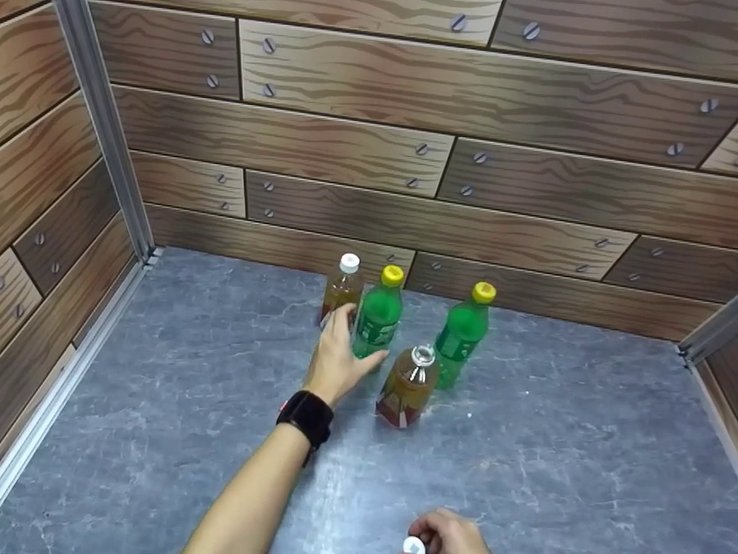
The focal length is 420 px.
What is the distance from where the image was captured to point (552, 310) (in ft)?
3.087

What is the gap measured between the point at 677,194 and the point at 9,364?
3.568 feet

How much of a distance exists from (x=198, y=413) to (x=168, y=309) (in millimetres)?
233

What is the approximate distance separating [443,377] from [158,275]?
612mm

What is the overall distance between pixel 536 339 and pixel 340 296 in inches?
16.76

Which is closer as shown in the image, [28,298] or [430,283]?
[28,298]

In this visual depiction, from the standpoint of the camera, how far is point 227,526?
0.431 meters

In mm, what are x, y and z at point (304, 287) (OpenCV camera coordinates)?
(-137, 22, 883)

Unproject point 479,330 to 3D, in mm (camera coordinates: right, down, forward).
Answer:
(166, 81, 672)

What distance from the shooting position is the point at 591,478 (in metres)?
0.726

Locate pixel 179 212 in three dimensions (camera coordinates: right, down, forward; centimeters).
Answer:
(-39.3, -13.5, 82.4)

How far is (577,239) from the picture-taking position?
814mm

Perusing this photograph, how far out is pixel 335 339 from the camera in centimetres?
61.6

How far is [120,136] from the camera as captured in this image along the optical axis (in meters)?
0.703

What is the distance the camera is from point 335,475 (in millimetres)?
646

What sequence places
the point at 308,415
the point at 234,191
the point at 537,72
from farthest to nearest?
1. the point at 234,191
2. the point at 537,72
3. the point at 308,415

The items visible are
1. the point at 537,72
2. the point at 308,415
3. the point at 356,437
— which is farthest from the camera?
the point at 356,437

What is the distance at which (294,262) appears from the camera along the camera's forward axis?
90.6 centimetres

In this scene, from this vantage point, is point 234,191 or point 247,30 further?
point 234,191

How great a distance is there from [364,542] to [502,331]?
484 mm

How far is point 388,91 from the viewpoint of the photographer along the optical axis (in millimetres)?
639

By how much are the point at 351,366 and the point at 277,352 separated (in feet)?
0.693

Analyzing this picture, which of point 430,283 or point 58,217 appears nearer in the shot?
point 58,217
